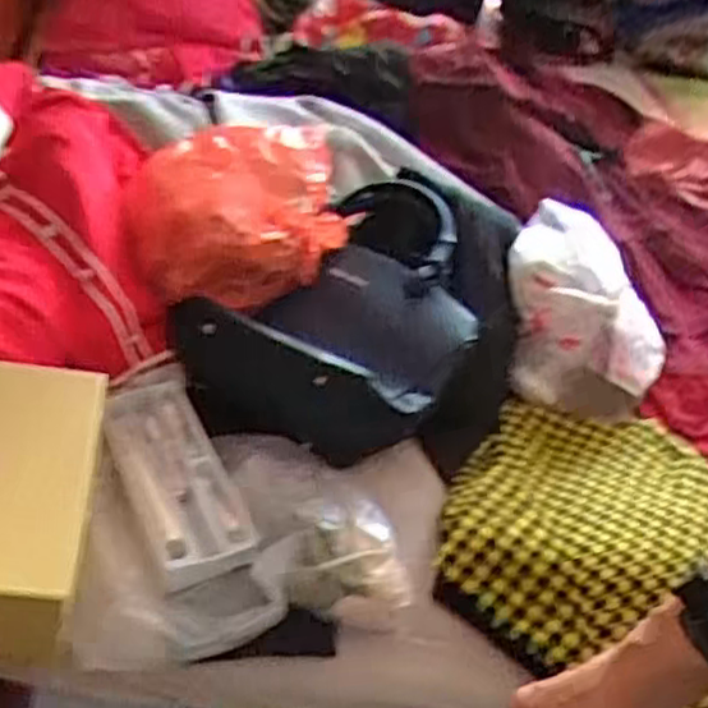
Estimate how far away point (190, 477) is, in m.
0.897
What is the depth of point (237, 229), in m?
1.040
